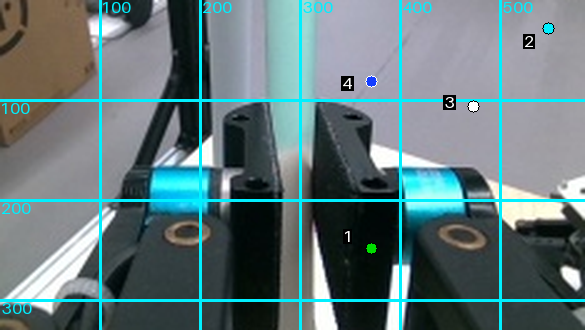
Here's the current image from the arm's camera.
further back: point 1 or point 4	Point 4
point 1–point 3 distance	199 cm
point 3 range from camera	196 cm
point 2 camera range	249 cm
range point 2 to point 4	98 cm
